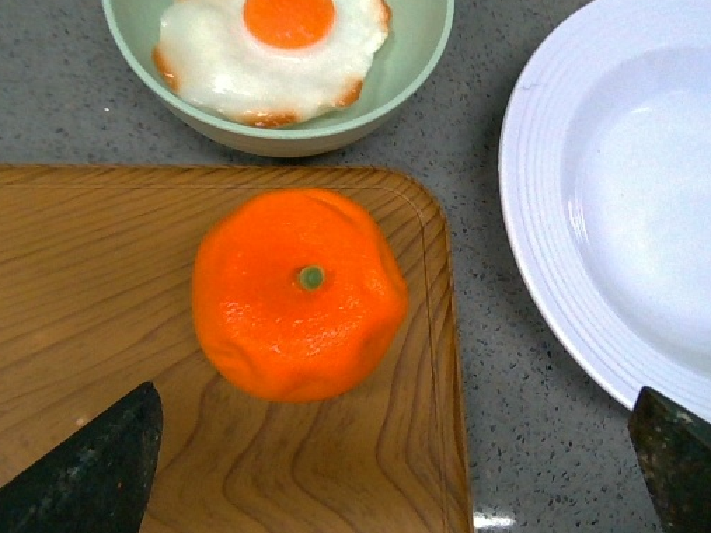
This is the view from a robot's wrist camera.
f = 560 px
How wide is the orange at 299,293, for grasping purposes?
0.069 m
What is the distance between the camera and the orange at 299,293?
0.171 m
